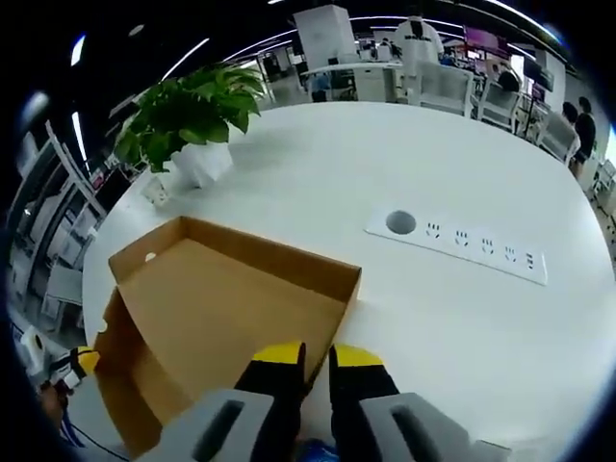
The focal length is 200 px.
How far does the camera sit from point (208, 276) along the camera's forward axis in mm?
219

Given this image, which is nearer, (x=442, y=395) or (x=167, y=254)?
(x=442, y=395)

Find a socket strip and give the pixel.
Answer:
(457, 246)

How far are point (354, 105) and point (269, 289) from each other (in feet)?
2.33

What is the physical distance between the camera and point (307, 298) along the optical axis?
0.19 meters

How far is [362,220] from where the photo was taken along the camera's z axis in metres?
0.27

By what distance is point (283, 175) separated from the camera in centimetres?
37.8

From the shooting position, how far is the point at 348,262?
23.7 cm

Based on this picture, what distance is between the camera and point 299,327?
0.17 m

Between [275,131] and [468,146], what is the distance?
1.820 feet

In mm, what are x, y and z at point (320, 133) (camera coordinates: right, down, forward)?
(7, -304, 475)

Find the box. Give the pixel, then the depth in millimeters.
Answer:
[221,308], 183 millimeters

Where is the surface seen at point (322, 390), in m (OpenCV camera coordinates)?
(0.005, 0.136, 0.160)

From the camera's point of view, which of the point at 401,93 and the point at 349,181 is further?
the point at 401,93

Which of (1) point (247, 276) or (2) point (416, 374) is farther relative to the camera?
(1) point (247, 276)

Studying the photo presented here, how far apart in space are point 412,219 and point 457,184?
0.13 metres

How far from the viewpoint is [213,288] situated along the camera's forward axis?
205mm

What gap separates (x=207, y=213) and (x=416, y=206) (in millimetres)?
382

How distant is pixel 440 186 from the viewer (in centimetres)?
28.0
